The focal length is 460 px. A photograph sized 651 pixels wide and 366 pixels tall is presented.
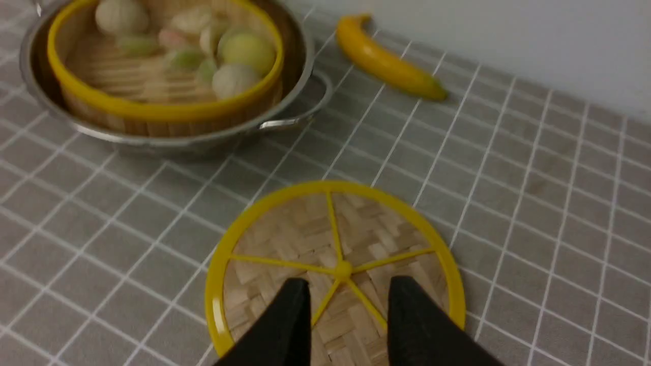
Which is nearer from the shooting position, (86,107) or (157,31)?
(86,107)

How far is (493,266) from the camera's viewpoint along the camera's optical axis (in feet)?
1.43

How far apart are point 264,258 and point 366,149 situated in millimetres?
178

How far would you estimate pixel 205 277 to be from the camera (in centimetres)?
39.8

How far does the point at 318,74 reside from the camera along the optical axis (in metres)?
0.56

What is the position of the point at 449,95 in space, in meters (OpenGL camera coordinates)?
(0.141, 0.118, -0.569)

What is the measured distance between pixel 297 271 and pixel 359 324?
68 mm

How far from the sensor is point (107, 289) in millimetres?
383

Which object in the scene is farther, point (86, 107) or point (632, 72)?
point (632, 72)

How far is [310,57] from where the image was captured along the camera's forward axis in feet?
1.51

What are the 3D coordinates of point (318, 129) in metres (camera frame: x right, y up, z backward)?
(-0.019, 0.068, -0.511)

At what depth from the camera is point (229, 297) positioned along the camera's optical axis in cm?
37.6

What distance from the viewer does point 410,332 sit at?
92mm

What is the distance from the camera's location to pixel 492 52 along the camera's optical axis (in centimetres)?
58.7

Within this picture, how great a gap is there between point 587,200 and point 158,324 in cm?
44.0

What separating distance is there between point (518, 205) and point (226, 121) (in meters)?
0.31

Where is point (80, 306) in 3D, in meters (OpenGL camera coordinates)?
(-0.205, -0.092, -0.372)

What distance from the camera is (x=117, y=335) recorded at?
0.36 meters

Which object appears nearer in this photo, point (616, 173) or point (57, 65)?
point (57, 65)

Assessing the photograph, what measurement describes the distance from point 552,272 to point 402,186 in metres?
0.16

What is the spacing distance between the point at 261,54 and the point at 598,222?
1.281ft
